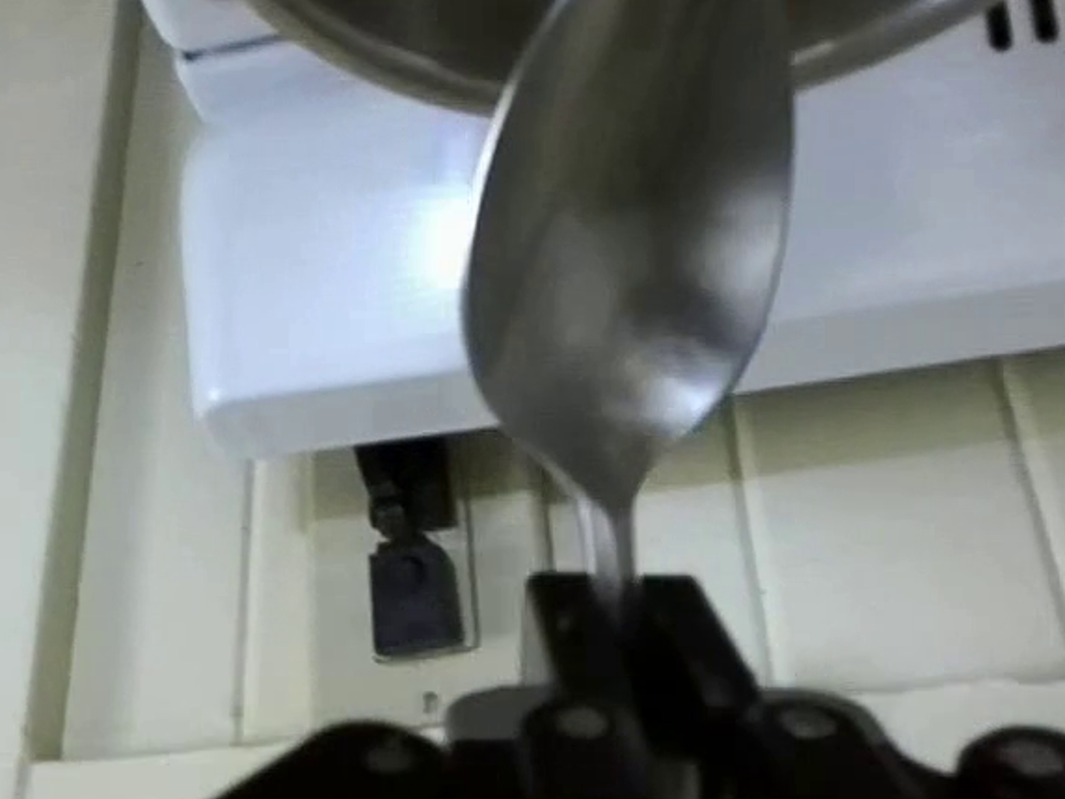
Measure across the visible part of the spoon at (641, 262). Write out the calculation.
Actual span ≈ 3.9 cm
Opposite edges: (474, 240), (775, 280)
Apparent span = √((775 − 474)² + (280 − 240)²) = 304 px
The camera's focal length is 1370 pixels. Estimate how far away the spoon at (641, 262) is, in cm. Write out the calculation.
Depth = focal length × actual span ÷ apparent span = 1370 × 3.9 ÷ 304 = 17.6 cm
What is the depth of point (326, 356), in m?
0.38
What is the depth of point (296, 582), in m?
0.45
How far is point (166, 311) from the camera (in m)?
0.53
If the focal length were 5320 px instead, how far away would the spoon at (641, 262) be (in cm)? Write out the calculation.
Depth = focal length × actual span ÷ apparent span = 5320 × 3.9 ÷ 304 = 68.2 cm
